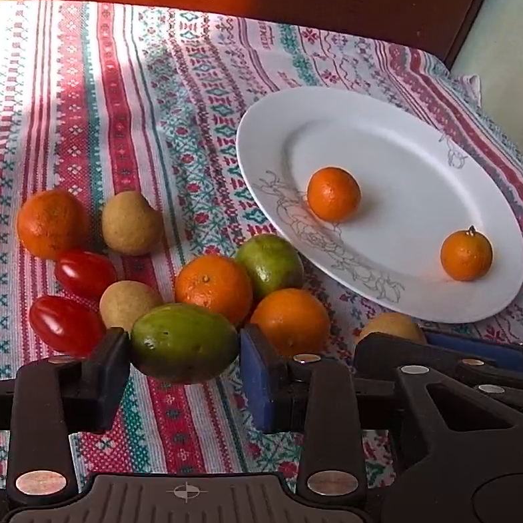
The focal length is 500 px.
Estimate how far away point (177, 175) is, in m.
0.271
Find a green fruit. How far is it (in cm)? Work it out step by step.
Pixel: (181, 342)
Edges: (184, 303), (184, 383)
Size in the image = 383 - 303 = 80 px
True size ~ 2.4 cm
Depth = focal length * true size / size in the image = 500 * 2.4 / 80 = 15.0 cm
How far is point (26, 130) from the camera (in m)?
0.270
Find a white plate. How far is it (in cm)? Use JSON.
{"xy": [422, 186], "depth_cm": 31.3}
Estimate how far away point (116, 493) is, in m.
0.057
